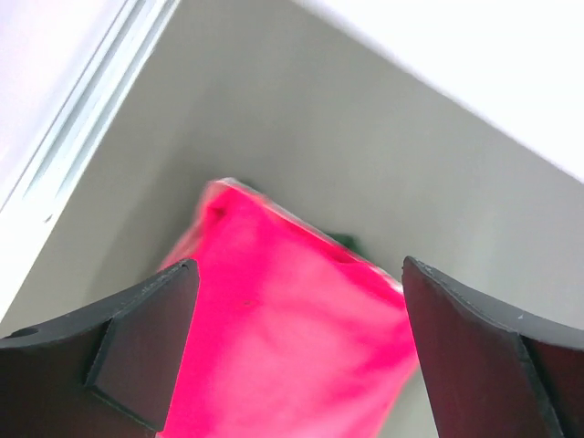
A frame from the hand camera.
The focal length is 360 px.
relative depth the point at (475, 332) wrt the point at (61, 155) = -30cm
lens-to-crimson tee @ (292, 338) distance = 33cm
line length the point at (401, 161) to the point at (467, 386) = 43cm
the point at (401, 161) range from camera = 49cm
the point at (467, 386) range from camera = 9cm
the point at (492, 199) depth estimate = 53cm
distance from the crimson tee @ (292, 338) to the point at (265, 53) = 35cm
